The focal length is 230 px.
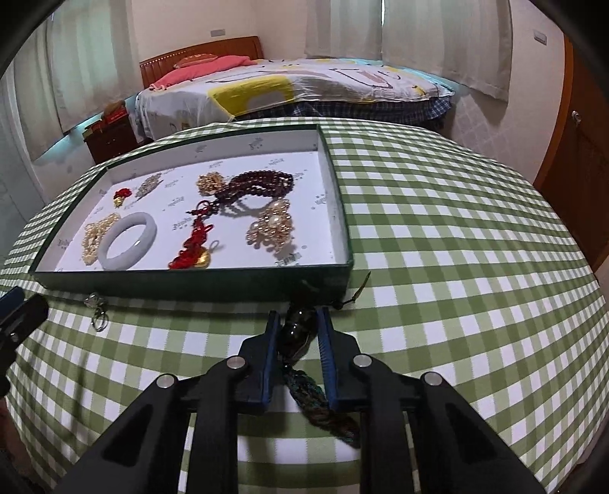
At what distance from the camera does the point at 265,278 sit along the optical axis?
0.383 feet

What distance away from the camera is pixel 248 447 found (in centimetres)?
8.6

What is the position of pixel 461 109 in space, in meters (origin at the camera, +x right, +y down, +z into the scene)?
(1.030, -0.949, 0.948)

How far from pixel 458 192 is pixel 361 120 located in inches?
12.05

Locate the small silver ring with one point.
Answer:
[100,321]

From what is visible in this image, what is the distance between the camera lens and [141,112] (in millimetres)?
1284

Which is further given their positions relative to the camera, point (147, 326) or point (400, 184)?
point (400, 184)

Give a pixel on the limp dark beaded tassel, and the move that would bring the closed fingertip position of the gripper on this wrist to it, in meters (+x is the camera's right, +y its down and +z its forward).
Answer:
(301, 331), offset (0.001, -0.001, -0.017)

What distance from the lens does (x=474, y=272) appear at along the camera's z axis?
143 millimetres

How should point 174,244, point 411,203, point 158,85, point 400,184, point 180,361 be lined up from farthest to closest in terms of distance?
point 158,85 > point 400,184 > point 411,203 > point 174,244 > point 180,361

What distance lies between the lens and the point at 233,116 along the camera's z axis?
43.1 cm

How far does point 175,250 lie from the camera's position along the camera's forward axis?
16.9 cm

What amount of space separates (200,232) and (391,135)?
382 millimetres

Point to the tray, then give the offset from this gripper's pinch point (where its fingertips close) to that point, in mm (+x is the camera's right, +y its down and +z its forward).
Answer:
[190,279], offset (-59, -26, -12)

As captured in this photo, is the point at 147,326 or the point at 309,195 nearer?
the point at 147,326

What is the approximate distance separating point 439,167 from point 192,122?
1.968 ft

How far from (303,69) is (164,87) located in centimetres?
138.3

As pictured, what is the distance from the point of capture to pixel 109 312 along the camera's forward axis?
0.135 meters

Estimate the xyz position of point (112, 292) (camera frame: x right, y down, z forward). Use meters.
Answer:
(-0.142, 0.025, 0.137)

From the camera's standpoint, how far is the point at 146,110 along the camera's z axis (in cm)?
109.6
